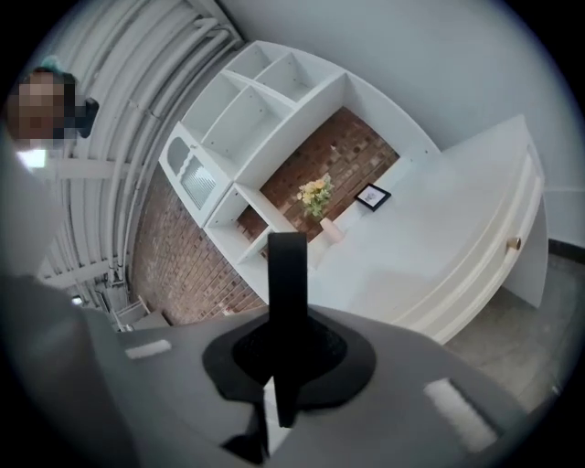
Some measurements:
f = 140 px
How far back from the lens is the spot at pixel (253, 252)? 0.684 m
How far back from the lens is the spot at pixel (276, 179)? 0.792 m
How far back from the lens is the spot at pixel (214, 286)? 1.058 m
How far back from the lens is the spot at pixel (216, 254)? 0.993 m
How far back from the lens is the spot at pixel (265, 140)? 0.472 m
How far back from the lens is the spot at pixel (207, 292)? 1.095 m
